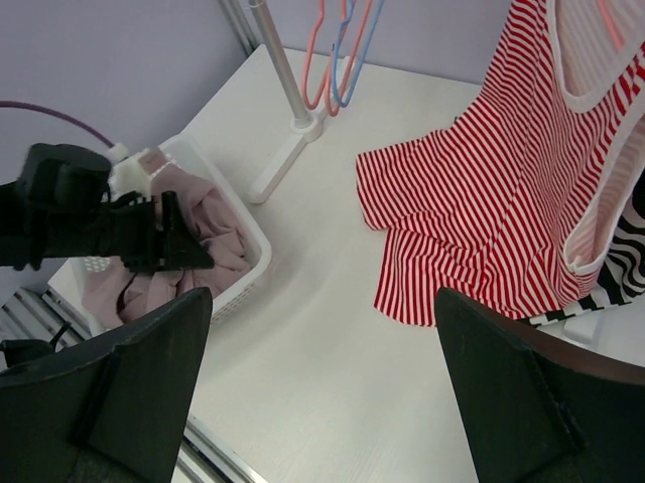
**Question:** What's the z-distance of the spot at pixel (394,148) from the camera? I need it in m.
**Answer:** 0.667 m, roughly.

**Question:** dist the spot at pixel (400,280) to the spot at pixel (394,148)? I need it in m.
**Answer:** Around 0.245 m, point to point.

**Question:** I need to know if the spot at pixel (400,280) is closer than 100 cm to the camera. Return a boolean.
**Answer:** true

